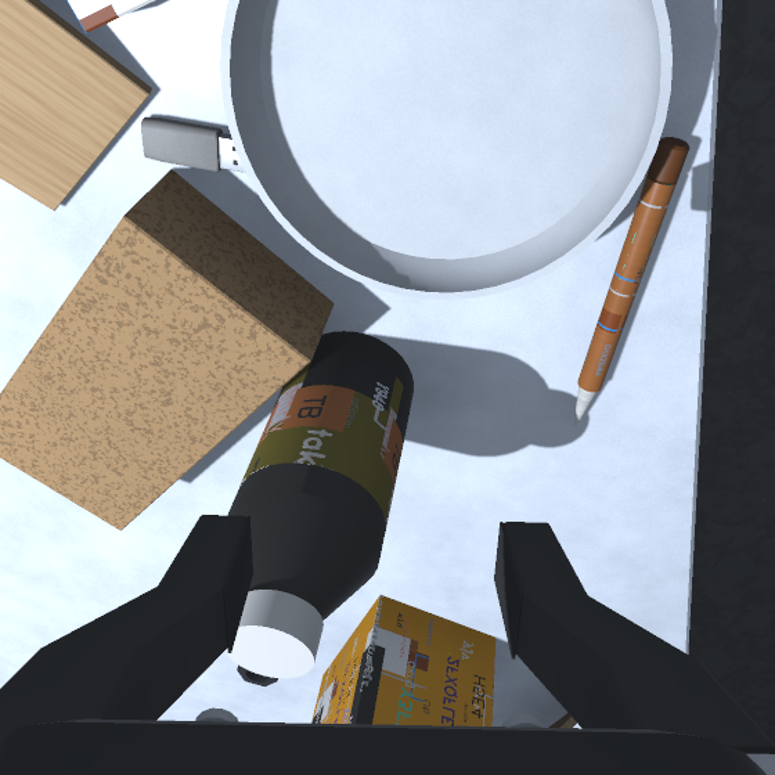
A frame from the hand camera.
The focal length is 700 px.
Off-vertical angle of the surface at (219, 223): 0 degrees
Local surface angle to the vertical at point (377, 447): 0 degrees
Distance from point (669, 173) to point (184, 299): 175 millimetres
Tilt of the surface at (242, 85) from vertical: 15 degrees
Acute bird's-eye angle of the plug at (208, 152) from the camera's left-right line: 7 degrees
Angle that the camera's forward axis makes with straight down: 40 degrees
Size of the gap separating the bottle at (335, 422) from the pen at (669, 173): 72 millimetres
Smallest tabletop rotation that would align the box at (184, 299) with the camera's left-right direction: 48 degrees
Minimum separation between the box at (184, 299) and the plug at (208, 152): 4 millimetres
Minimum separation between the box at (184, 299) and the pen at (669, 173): 108 millimetres
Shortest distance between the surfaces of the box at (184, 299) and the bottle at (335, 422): 5 millimetres
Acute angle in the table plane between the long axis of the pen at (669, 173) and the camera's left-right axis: 85 degrees
